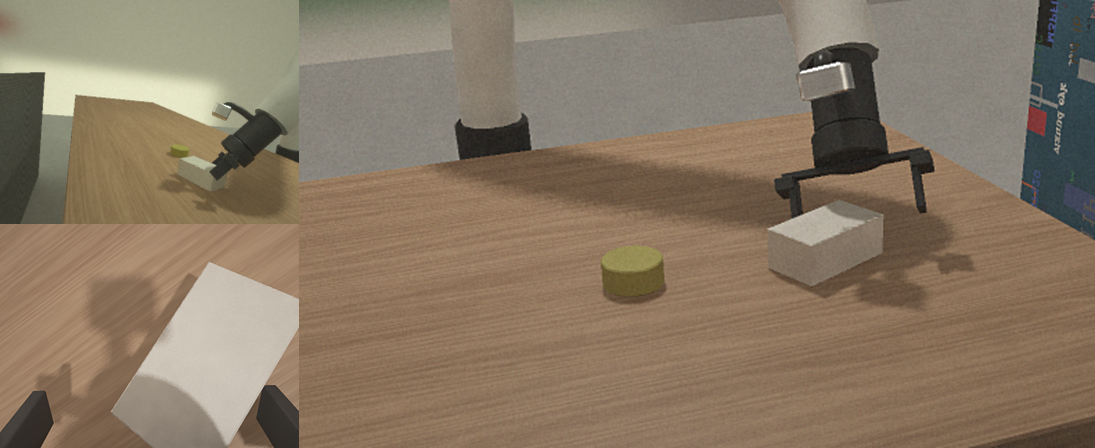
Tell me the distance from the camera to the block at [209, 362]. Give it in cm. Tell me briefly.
It's 10 cm away.
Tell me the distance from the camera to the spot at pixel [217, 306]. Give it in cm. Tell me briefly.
It's 10 cm away.
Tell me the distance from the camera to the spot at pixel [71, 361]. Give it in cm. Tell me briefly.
It's 16 cm away.
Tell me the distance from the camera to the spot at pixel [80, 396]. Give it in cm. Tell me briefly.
It's 15 cm away.
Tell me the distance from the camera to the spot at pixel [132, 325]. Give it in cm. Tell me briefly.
It's 15 cm away.
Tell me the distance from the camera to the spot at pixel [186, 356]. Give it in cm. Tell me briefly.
It's 10 cm away.
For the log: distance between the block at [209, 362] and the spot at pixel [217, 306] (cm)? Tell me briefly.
~3 cm
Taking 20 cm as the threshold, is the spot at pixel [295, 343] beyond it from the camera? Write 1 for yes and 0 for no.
0
